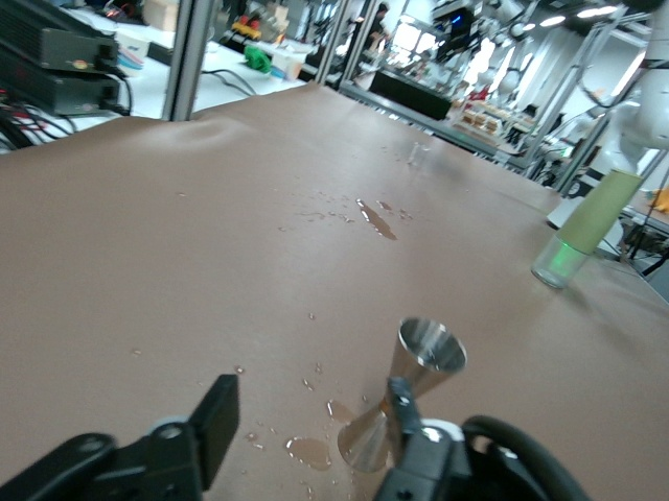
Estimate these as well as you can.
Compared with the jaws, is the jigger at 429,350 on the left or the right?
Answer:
right
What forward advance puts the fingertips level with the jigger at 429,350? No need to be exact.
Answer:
10cm
